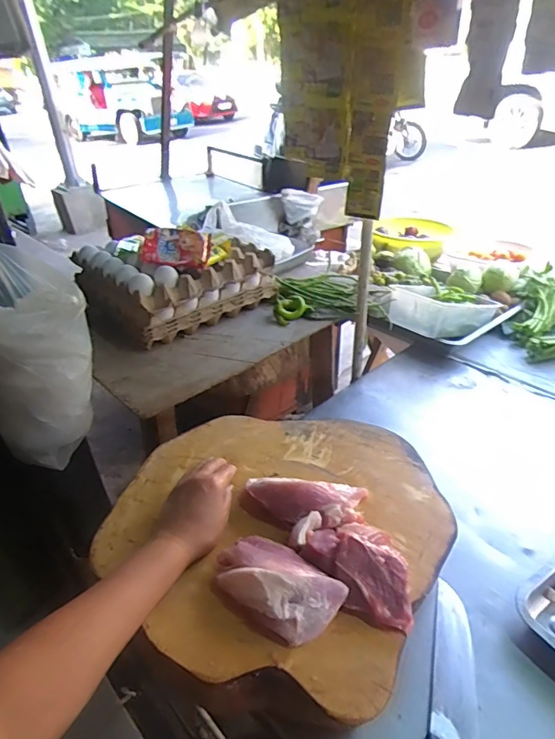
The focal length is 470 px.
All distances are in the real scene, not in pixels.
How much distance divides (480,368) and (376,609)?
2.200 ft

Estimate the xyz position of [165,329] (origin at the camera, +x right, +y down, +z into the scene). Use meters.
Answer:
(-0.190, -0.069, 0.800)

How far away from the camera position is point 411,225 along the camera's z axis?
1679mm

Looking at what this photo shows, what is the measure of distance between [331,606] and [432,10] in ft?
2.30

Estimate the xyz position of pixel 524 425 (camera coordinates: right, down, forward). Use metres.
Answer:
(0.452, 0.102, 0.862)

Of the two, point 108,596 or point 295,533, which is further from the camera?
point 295,533

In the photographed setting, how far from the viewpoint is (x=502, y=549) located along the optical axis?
653 millimetres

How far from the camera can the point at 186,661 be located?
1.496 feet

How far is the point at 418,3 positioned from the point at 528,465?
0.70 m

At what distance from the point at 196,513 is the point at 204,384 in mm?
252

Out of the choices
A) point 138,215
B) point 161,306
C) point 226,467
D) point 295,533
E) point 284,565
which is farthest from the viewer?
point 138,215

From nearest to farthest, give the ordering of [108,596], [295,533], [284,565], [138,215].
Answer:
[108,596] < [284,565] < [295,533] < [138,215]

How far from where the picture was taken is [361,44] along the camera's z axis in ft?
2.18

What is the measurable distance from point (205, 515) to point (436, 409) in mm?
538

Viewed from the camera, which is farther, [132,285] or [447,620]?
[132,285]

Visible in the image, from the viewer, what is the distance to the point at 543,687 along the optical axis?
1.696 ft

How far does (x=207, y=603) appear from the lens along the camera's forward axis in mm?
496

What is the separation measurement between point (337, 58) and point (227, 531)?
0.70 metres

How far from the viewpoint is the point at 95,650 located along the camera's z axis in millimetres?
398

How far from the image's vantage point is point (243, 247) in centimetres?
95.6

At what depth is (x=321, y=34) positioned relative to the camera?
2.327 feet

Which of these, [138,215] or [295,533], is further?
[138,215]

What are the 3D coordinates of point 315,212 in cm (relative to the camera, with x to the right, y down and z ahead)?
(11.0, -45.2, 135.6)
